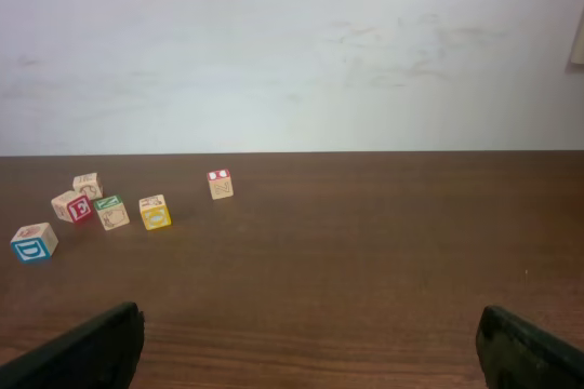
Is the butterfly block at (34,242) to the gripper's left or to its right?
Compared with the jaws, the butterfly block at (34,242) is off to the left.
Is the pale-lettered block at (110,209) to the gripper's left or to its right?
Compared with the jaws, the pale-lettered block at (110,209) is off to the left.
How far should I advance the hand so its fingertips are level with the butterfly block at (34,242)?
Ignoring sideways offset, the butterfly block at (34,242) is ahead of the fingertips along the tool axis by 25.5 cm.
remaining gripper advance to the pale-lettered block at (110,209)?
Along the gripper's pointing direction, the pale-lettered block at (110,209) lies ahead of the fingertips by 31.4 cm.
